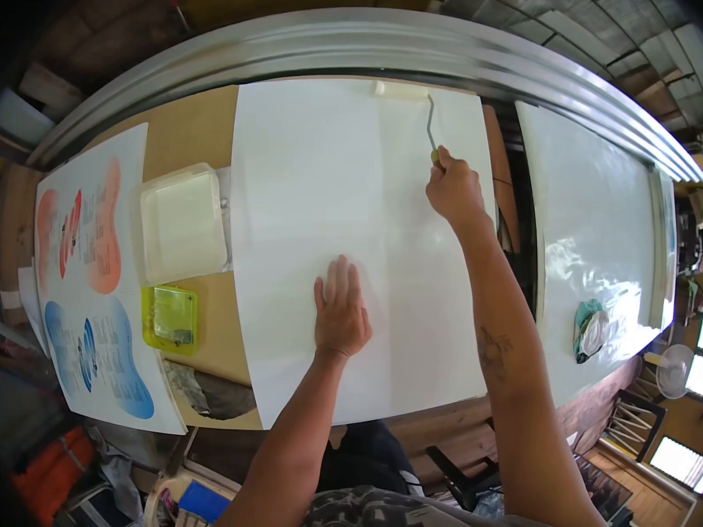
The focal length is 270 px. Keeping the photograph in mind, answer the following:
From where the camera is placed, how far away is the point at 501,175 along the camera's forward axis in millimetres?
519

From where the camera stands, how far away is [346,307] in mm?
444

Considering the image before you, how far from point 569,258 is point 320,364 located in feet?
2.01

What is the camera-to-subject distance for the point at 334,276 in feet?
1.50

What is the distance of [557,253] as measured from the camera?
48.6 centimetres

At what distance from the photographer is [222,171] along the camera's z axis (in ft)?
1.42

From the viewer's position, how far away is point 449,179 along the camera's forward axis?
0.34m

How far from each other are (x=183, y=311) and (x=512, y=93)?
2.914ft

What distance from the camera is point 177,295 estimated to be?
437mm

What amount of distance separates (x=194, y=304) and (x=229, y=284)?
0.09 metres

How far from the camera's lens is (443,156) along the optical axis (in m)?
0.37

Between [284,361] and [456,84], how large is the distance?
0.68 metres

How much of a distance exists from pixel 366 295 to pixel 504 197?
0.39 meters

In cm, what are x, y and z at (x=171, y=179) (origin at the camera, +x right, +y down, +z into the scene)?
(-31.8, -15.1, 38.0)

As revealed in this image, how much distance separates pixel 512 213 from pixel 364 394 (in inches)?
20.62

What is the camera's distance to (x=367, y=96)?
0.44 metres

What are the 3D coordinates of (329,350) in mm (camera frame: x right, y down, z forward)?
(-38, 144, 432)

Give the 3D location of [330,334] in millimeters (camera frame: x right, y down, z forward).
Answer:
(-36, 117, 436)
